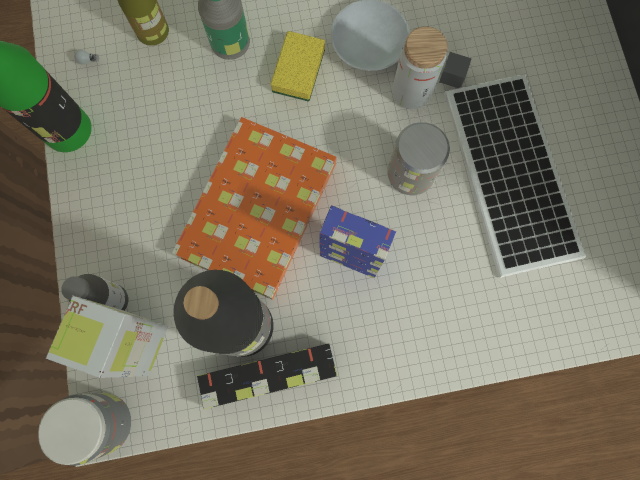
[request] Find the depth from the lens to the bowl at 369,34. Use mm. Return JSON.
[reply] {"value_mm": 953}
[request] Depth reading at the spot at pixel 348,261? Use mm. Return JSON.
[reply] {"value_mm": 829}
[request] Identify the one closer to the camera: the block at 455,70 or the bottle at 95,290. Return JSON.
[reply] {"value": "bottle"}
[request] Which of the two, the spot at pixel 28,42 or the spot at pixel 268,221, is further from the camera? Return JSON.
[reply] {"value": "spot at pixel 28,42"}
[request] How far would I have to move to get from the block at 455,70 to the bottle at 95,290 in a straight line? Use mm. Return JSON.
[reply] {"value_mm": 610}
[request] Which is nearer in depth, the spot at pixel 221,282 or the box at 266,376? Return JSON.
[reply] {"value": "spot at pixel 221,282"}
